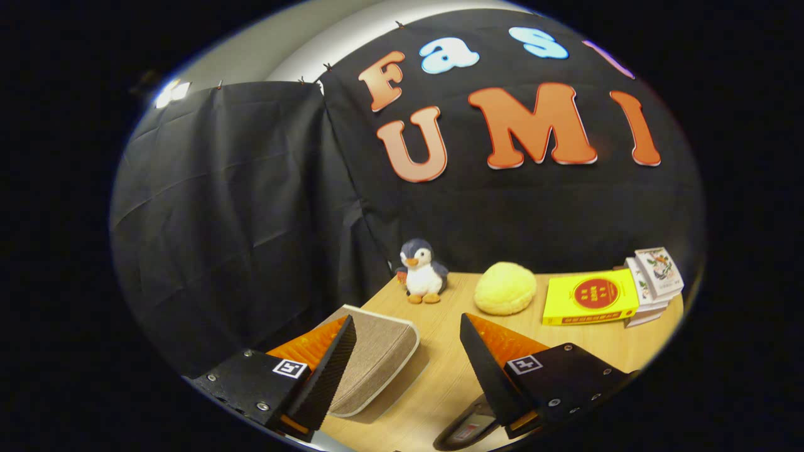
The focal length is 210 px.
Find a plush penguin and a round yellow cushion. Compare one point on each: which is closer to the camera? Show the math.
Plush penguin: at (422, 270), depth: about 61.6 cm
Round yellow cushion: at (505, 287), depth: about 44.4 cm
Compare the depths: 44.4 < 61.6
Closer: round yellow cushion
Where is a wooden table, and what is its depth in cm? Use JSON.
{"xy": [440, 383], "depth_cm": 31.8}
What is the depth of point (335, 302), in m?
0.923
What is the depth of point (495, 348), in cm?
8.9
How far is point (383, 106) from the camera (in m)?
0.698
